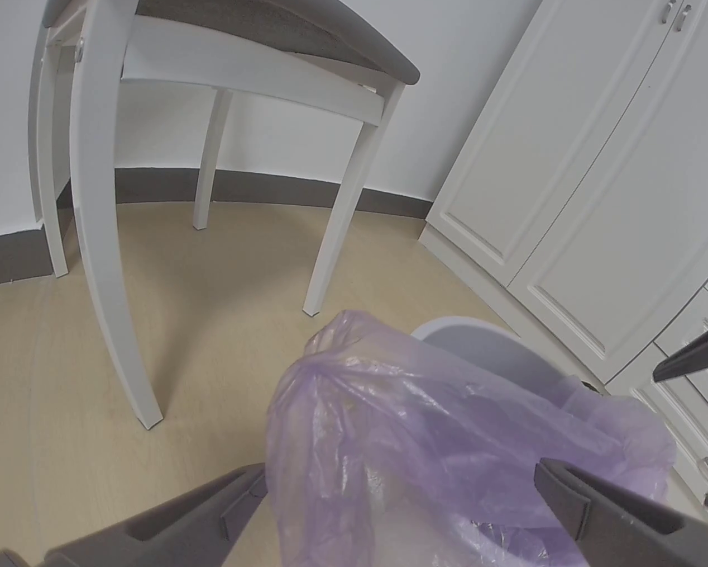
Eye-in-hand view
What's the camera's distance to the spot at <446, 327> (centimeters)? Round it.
24 cm

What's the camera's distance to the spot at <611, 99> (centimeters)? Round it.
51 cm

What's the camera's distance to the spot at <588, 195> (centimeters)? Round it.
59 cm

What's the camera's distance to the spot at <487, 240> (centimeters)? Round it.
85 cm

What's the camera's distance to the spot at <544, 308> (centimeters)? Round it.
71 cm

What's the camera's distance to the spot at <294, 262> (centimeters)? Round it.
70 cm

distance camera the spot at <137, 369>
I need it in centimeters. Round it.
25 cm

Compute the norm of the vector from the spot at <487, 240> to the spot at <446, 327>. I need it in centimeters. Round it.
72 cm

